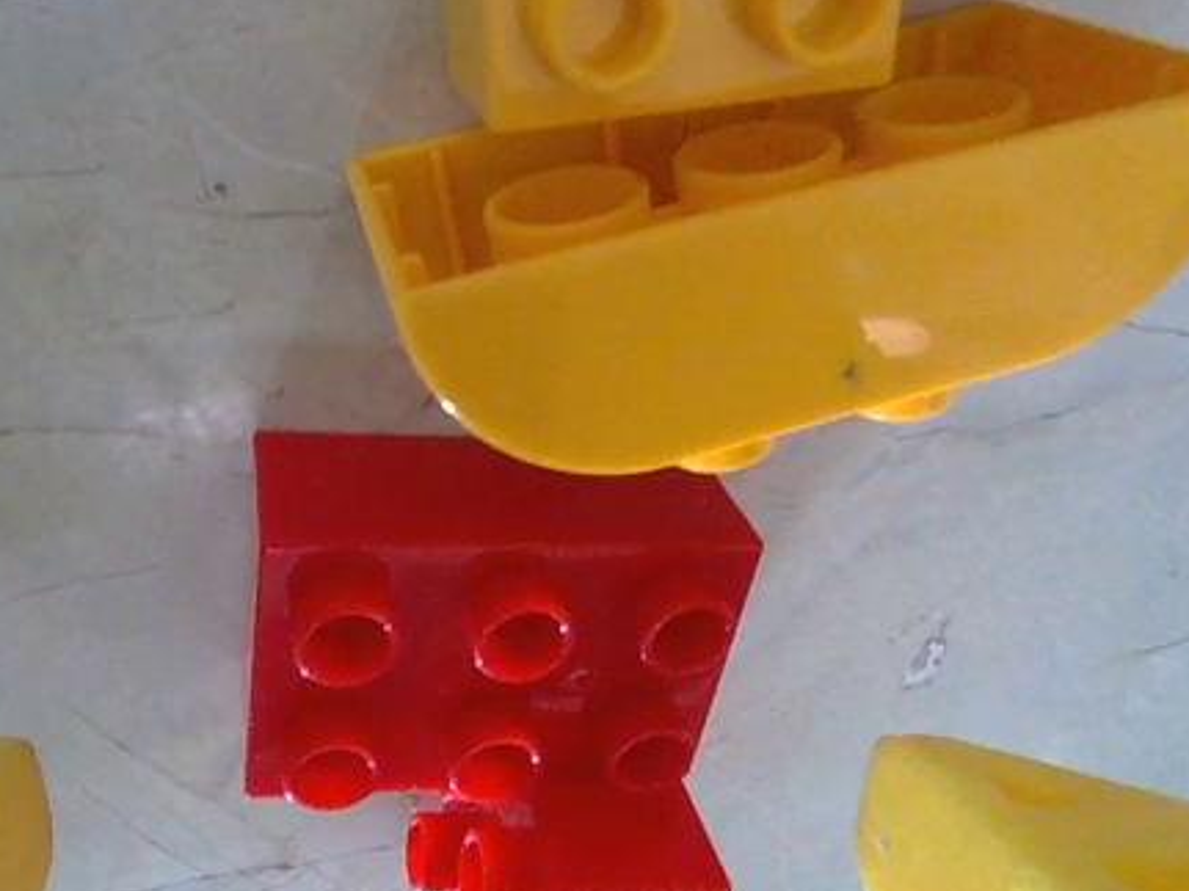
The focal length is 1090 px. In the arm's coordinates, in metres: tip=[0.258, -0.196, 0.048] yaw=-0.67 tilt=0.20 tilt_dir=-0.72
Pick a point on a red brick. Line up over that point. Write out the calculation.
Red brick: at (506, 641)
Spot straight below the gripper: (427, 699)
Offset right in the image ≈ 0.007 m
Offset up in the image ≈ 0.007 m
Image right, in the arm's axes = (cos(yaw), sin(yaw)) = (cos(-0.67), sin(-0.67)) = (0.784, -0.621)
Image up, in the arm's axes = (-sin(yaw), cos(yaw)) = (0.621, 0.784)
Move = offset right · image right + offset up · image up = 0.007 · (0.784, -0.621) + 0.007 · (0.621, 0.784) = (0.010, 0.001) m
Goal = tip + move = (0.258, -0.196) + (0.010, 0.001) = (0.268, -0.195) m
Length of the move = √(0.010² + 0.001²) = 0.010 m
Already lined up (within 0.02 m)? 0.010 < 0.02, so yes
